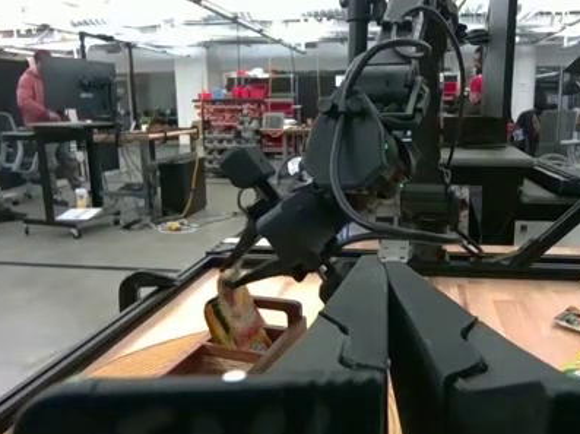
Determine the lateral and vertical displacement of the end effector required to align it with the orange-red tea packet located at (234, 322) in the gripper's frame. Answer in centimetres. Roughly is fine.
Left: 13 cm, down: 23 cm.
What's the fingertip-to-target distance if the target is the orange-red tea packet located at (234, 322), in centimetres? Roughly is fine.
41 cm.
